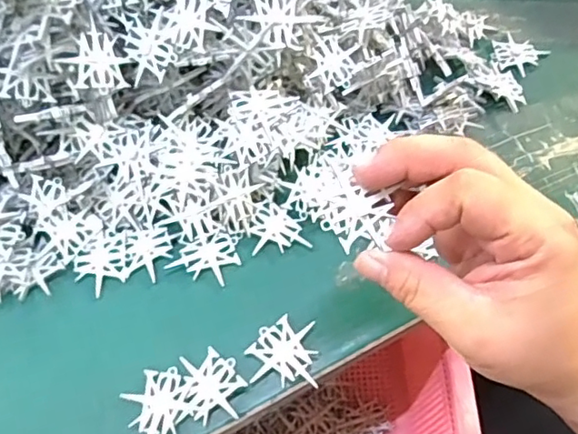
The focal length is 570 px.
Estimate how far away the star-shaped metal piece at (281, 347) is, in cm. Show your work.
Edges: (244, 354), (317, 354)
True size: about 3.8 cm
Size in the image = 317 - 244 = 73 px
Depth = focal length * true size / size in the image = 570 * 3.8 / 73 = 29.7 cm
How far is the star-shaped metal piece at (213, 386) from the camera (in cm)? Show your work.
Edges: (208, 348), (208, 421)
True size: about 3.6 cm
Size in the image = 421 - 348 = 73 px
Depth = focal length * true size / size in the image = 570 * 3.6 / 73 = 28.1 cm
